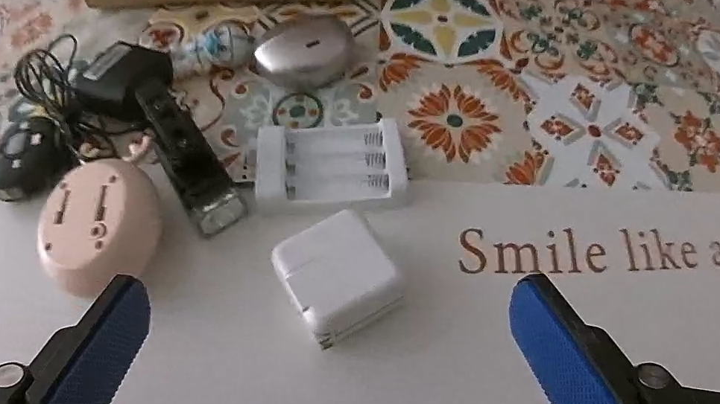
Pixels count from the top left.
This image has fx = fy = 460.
Q: From the middle of the image, which direction, left or right, should a sideways sweep go so that it meets the pink round gadget on its way to the border?
A. left
B. right
A: A
Q: In an upside-down mirrored copy of this picture, flipped only top to bottom, which half holds the pink round gadget: left or right?
A. right
B. left
A: B
